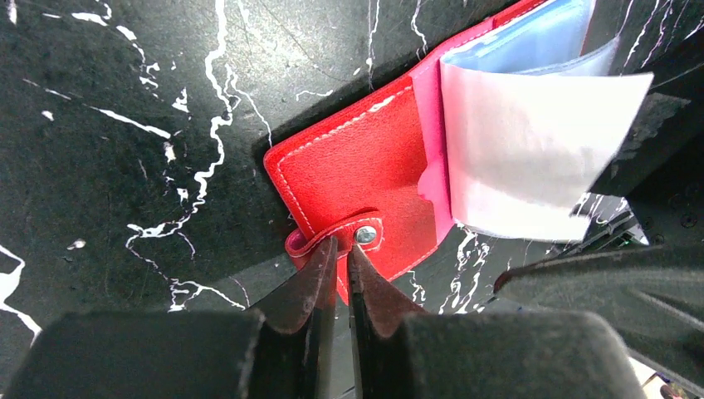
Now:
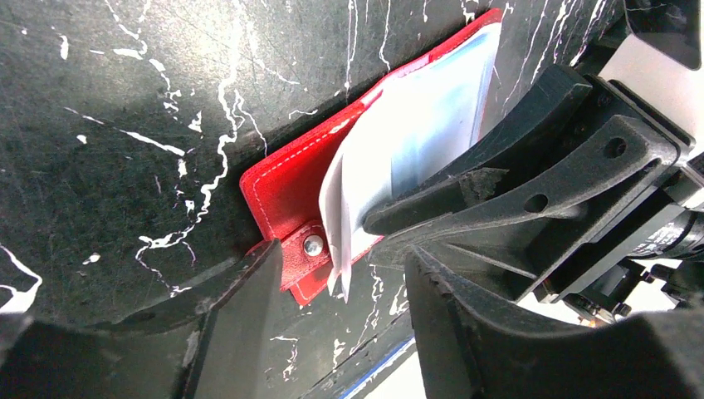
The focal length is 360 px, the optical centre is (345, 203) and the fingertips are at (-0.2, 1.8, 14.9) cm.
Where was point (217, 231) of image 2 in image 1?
[218, 223]
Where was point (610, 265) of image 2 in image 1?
out of view
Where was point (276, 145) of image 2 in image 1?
[282, 130]
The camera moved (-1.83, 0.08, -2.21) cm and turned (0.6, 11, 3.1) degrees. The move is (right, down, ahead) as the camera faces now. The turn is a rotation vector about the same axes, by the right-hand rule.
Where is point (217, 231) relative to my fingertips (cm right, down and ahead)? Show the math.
Same point in image 1: (218, 223)
Lens distortion: small
Corrected for the turn = (218, 223) rotated by (-0.6, -11, -3.1) degrees = (135, 238)
Parallax in x = 135 - 217 = -82 px
Pixels from centre = 135 - 345 = -210 px
Depth = (focal length * move right - pixels from centre * move ahead) / parallax = (360 * (-1.83) - (-210) * (-2.21)) / (-82) = (-658.8 - 464.1) / (-82) = -1122.9 / (-82) = 13.7 cm
Right of the camera = (x - centre x) * depth / focal length = (217 - 345) * 13.7 / 360 = -4.9 cm
Down from the camera = (y - centre y) * depth / focal length = (231 - 203) * 13.7 / 360 = 1.1 cm
Offset = (right, down, depth) - fingertips = (-4.9, 1.1, 13.7) - (-0.2, 1.8, 14.9) = (-4.7, -0.7, -1.2) cm
Would closing now pinch that exact spot? maybe
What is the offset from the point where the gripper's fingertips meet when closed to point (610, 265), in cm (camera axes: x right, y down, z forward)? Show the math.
Same point in image 1: out of view, so can't triangulate
Depth by eye ≈ 16.1 cm
Right of the camera ≈ 12.0 cm
Down from the camera ≈ 2.8 cm
Offset = (right, down, depth) - fingertips = (12.0, 2.8, 16.1) - (-0.2, 1.8, 14.9) = (12.2, 1.0, 1.2) cm
Would closing now pinch that exact spot? no
